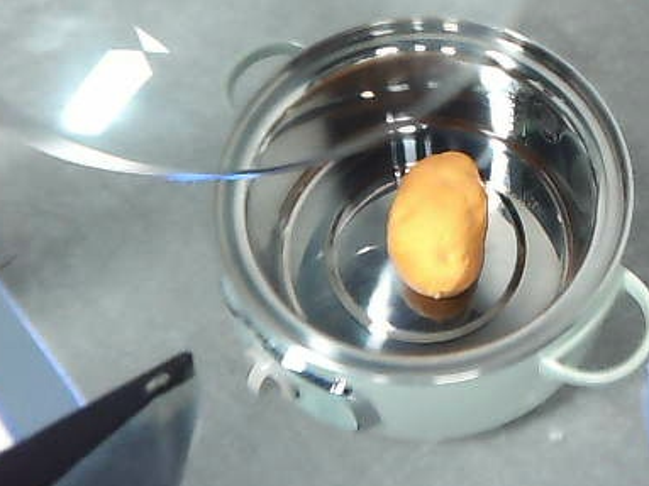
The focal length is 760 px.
Judging from the image, how far is the spot at pixel x=568, y=38 from the pot at x=461, y=405? No need to be exact.
=> Approximately 36 centimeters.
Of the spot at pixel x=9, y=287 and the orange-brown potato at x=438, y=224, which has the smaller depth?
=> The orange-brown potato at x=438, y=224 is in front.
Under 93 centimeters from the camera, the pot at x=461, y=405? Reply YES or NO.
=> YES
How much distance separates the camera from the spot at pixel x=312, y=392? No need to be exact.
=> Its depth is about 42 centimeters.
Which of the spot at pixel x=568, y=38 and the spot at pixel x=270, y=349 is at the greater distance from the camera?
=> The more distant is the spot at pixel x=568, y=38.
From the camera, how far is the spot at pixel x=529, y=29? No need to be exact.
=> The camera is 63 centimeters from the spot at pixel x=529, y=29.
